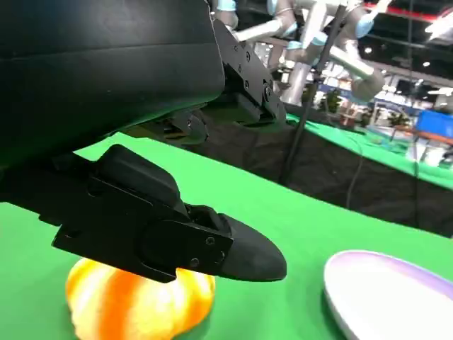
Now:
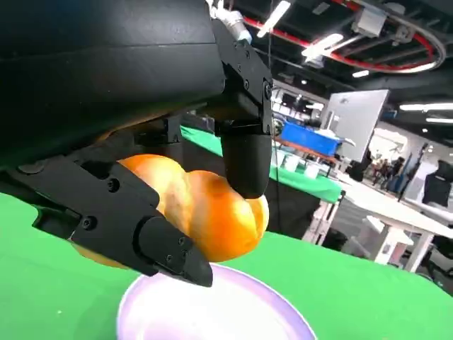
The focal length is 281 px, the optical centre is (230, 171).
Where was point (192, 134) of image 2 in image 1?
[318, 128]
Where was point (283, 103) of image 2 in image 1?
[397, 91]
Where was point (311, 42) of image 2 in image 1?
[439, 14]
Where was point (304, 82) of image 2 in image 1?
[426, 64]
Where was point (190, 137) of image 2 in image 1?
[317, 131]
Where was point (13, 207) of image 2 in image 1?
[199, 191]
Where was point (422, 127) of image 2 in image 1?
out of view
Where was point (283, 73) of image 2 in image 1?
[399, 56]
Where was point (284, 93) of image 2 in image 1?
[400, 79]
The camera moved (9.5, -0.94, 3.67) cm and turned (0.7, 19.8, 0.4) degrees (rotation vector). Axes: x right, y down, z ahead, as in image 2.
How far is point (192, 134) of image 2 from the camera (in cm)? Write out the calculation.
Match in image 1: (318, 128)
Lens distortion: small
Corrected for the turn = (318, 128) rotated by (-0.7, -19.8, -0.4) degrees = (218, 133)
Parallax in x = 218 - 192 = 26 px
Pixels from centre = 218 - 230 = -12 px
Depth = (focal length * move right - pixels from centre * move ahead) / parallax = (281 * 9.5 - (-12) * 3.67) / 26 = (2669.5 - (-44.04)) / 26 = 2713.54 / 26 = 104.4 cm
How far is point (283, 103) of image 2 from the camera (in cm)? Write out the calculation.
Match in image 1: (397, 91)
Lens distortion: small
Corrected for the turn = (397, 91) rotated by (-0.7, -19.8, -0.4) degrees = (283, 104)
Parallax in y = 104 - 103 = 1 px, too small to triangulate
Depth by eye ~ 643.8 cm
